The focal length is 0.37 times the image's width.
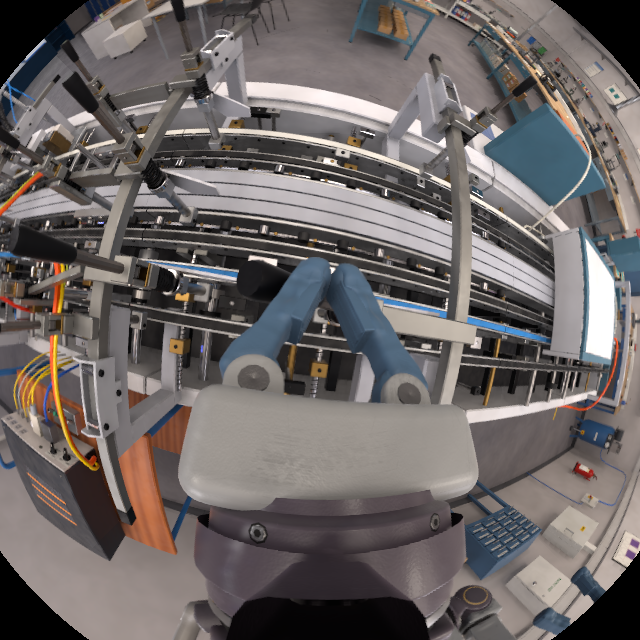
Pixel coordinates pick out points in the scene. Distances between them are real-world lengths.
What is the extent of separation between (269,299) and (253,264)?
0.02 meters

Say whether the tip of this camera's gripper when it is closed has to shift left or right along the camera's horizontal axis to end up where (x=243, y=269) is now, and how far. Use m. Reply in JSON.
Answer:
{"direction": "left", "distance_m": 0.040}

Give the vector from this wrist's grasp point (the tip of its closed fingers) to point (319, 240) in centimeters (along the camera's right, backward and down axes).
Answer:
(-0.6, -45.8, -17.9)

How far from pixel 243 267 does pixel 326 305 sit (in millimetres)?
71

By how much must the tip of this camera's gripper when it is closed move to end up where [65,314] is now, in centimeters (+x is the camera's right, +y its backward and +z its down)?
(-37.6, -8.2, 1.4)

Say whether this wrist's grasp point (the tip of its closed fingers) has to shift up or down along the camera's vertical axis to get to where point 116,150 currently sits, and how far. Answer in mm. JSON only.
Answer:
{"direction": "up", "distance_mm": 194}

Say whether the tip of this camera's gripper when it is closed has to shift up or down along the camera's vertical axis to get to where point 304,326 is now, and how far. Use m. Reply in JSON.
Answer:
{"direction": "down", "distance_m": 0.025}

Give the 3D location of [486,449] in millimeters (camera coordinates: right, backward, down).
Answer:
(1687, -1744, 1312)

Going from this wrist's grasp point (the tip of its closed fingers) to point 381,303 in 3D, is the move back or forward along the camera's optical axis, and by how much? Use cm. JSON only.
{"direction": "forward", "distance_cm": 9.9}

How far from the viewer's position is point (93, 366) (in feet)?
0.77

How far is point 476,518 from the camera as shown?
1389 millimetres

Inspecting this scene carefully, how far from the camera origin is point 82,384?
0.23 metres

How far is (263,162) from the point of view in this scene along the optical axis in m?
0.55

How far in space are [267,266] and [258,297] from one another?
0.57 inches

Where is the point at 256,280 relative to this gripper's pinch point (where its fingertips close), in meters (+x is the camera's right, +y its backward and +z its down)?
(-0.032, 0.020, 0.005)

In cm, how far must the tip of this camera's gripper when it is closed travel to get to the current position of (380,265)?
51.3

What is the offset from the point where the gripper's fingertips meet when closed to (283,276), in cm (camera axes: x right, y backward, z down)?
(-2.2, 0.9, 0.1)

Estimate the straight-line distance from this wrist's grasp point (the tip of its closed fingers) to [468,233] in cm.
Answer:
35.1

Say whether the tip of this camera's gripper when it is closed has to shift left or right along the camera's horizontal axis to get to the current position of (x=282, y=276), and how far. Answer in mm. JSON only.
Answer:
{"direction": "left", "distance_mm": 22}

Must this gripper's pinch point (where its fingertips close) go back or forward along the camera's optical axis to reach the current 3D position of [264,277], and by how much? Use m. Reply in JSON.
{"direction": "back", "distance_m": 0.021}
